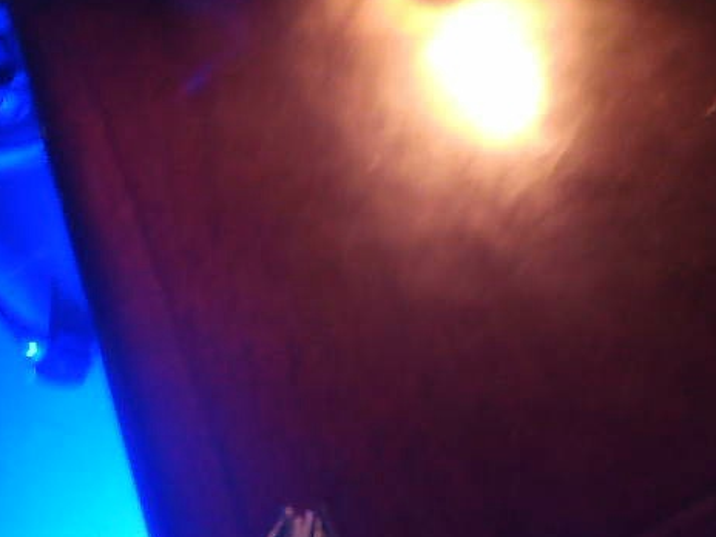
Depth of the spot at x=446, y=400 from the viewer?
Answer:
14.3 cm
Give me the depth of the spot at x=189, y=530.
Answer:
12.9 cm
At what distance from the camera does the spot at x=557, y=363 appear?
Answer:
14.7 cm
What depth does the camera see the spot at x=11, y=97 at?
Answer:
79.3 cm
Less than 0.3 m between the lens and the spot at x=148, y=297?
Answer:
yes
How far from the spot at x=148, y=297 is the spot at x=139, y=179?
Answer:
3.6 cm
